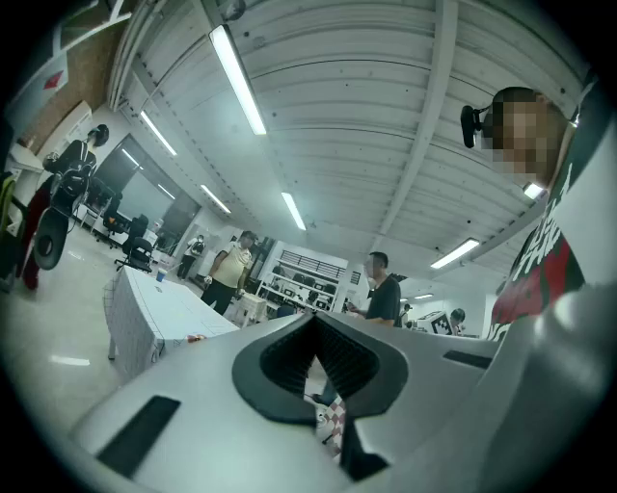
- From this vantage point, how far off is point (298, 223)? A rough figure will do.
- The camera is 316 cm from point (298, 223).
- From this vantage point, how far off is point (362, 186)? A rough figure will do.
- The camera is 204 cm from point (362, 186).
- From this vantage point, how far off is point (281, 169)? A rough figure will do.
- The camera is 231 cm from point (281, 169).
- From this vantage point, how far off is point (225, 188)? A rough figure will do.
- The camera is 345 cm from point (225, 188).
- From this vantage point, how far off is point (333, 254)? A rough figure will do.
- The camera is 447 cm from point (333, 254).
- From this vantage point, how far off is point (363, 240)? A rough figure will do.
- The camera is 350 cm from point (363, 240).
